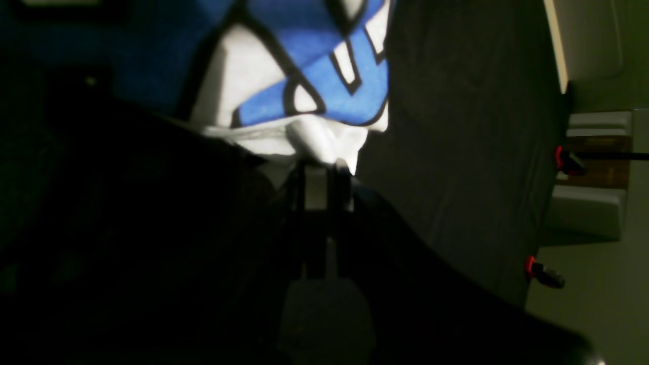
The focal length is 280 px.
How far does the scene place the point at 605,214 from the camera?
1.33 m

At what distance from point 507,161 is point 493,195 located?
2.77 inches

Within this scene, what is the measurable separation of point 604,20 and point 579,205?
125.8 centimetres

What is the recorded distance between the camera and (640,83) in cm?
53.6

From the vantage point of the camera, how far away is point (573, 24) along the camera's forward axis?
524 millimetres

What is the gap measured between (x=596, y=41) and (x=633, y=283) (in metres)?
1.45

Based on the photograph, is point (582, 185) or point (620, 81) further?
point (582, 185)

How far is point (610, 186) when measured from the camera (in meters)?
1.34

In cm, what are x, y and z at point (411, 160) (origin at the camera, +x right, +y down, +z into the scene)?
(7.9, -2.0, 25.5)

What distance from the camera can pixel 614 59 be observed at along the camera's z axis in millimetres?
532

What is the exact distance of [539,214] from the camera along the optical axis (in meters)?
0.56

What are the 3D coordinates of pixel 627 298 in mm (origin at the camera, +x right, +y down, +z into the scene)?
(1445, 552, 1298)

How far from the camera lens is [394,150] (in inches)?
9.41

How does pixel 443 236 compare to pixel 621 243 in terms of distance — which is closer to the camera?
pixel 443 236

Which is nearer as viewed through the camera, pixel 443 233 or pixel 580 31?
pixel 443 233

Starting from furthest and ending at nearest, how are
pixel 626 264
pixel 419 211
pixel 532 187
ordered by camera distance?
pixel 626 264, pixel 532 187, pixel 419 211

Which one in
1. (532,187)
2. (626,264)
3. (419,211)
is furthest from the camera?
(626,264)

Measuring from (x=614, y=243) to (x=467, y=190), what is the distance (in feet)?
5.69

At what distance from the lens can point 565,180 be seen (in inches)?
58.21

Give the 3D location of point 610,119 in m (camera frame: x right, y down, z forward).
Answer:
(1.555, -0.343, 1.489)

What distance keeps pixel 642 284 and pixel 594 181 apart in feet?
1.69

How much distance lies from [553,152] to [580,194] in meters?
1.11

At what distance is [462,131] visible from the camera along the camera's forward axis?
31.4 cm
